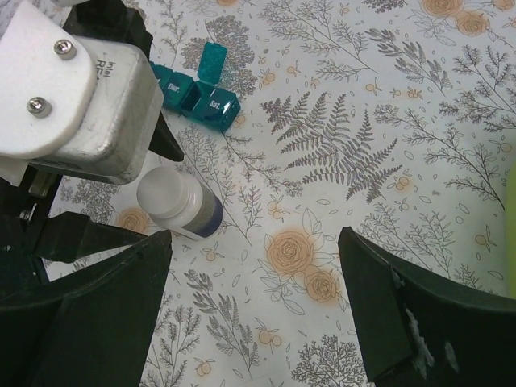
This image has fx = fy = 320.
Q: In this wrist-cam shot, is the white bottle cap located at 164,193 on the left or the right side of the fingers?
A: left
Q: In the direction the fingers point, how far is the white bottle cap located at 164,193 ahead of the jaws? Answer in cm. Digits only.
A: 7.5
